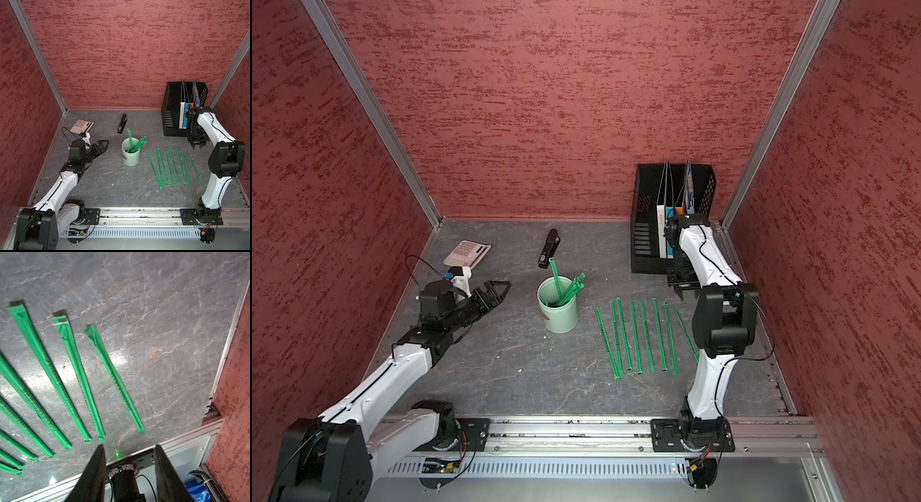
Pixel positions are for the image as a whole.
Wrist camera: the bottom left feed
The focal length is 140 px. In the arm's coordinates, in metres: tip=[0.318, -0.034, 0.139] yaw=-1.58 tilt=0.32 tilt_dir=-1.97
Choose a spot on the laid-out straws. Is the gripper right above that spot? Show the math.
Laid-out straws: pixel (116, 380)
Going straight down, the gripper lands at: (105, 360)
Offset right in the picture ≈ 0.014 m
Offset up in the picture ≈ -0.037 m
Picture right, in the arm's axes = (cos(yaw), sin(yaw)) = (cos(-1.58), sin(-1.58)) = (-0.009, -1.000)
Picture up, in the arm's axes = (-sin(yaw), cos(yaw)) = (1.000, -0.009)
Move = offset right × picture right + offset up × picture up = 0.014 × (-0.009, -1.000) + (-0.037) × (1.000, -0.009) = (-0.037, -0.014) m
New position = tip + move = (0.318, -0.034) + (-0.037, -0.014) = (0.281, -0.048) m
Distance to move = √((-0.037)² + (-0.014)²) = 0.040 m
Lined up (within 0.02 m)? 0.040 ≥ 0.02, so no
